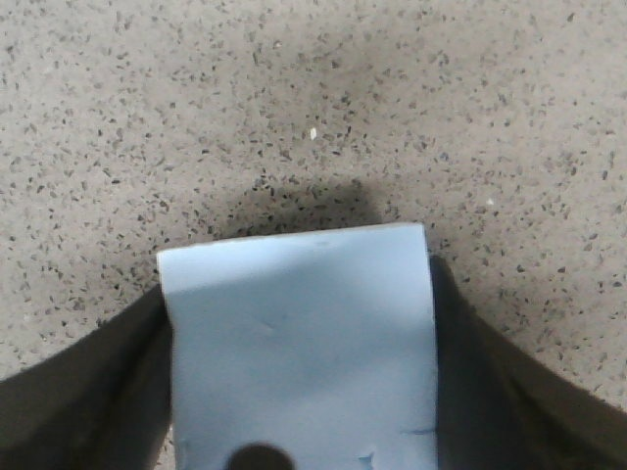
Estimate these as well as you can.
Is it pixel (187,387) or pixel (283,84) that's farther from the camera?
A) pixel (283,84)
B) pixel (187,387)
A
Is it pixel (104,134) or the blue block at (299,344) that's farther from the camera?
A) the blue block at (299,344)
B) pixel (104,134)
B
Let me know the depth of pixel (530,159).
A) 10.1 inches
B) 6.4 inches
B
